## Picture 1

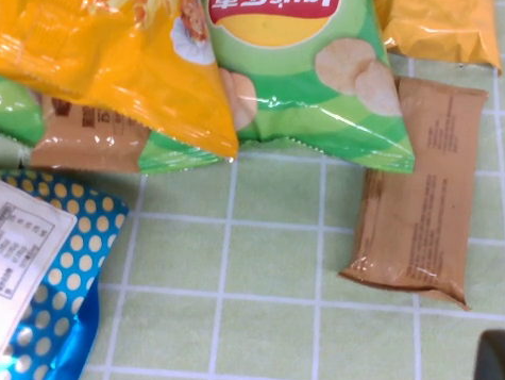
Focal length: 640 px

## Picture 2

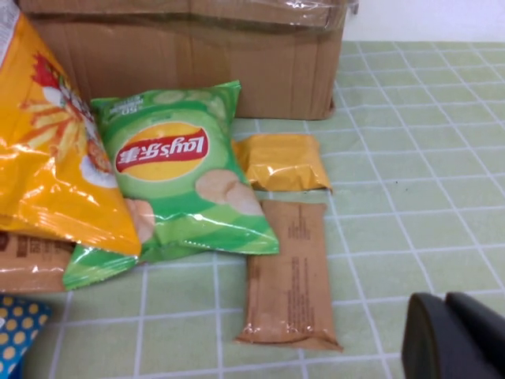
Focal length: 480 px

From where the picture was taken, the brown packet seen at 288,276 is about 311 mm away.
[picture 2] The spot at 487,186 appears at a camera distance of 410 mm.
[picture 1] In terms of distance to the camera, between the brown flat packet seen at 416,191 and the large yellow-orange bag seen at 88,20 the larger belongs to the brown flat packet.
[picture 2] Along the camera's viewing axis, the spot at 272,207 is 361 mm out.
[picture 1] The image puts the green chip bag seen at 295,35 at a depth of 325 mm.
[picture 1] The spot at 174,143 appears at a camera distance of 326 mm.
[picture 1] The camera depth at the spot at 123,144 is 335 mm.
